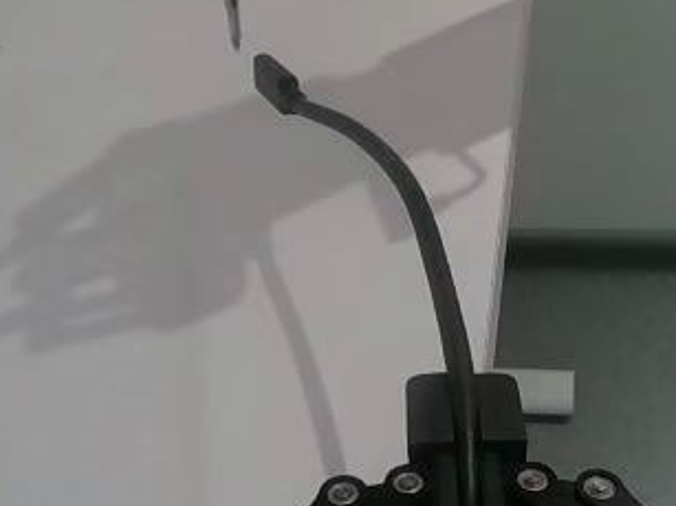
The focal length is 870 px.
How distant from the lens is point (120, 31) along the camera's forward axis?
495 millimetres

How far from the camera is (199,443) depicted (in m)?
0.311

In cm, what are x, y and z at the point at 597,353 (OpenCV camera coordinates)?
(33.7, 13.0, 109.1)

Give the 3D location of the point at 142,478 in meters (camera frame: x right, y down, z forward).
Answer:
(-0.068, 0.079, 0.307)

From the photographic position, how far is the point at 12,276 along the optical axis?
38.2cm

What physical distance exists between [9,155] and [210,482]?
22.0cm

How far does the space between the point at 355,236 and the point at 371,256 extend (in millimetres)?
13

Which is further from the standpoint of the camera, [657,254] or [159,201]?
[657,254]

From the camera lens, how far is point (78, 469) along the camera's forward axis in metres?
0.314

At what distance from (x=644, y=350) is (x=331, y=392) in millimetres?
868

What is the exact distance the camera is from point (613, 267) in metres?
1.178

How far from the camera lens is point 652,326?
3.615 feet

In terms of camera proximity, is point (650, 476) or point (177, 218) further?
point (650, 476)

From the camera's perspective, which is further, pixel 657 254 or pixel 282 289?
pixel 657 254

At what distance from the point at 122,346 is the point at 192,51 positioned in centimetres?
18.8

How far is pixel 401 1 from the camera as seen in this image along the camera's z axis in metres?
0.422

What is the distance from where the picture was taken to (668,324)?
3.611 ft

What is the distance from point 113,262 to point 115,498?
10.9cm

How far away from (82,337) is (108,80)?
167 mm

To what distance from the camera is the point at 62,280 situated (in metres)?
0.375

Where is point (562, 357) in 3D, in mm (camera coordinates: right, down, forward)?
(291, 136, 1095)
